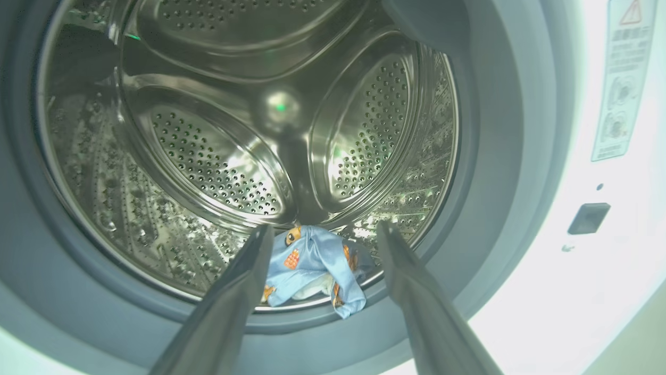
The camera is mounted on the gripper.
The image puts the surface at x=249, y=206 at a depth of 21.5in.
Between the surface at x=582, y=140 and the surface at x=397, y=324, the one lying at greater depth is the surface at x=397, y=324.
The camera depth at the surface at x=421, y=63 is 17.0in.
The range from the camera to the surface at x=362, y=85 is 17.9in.
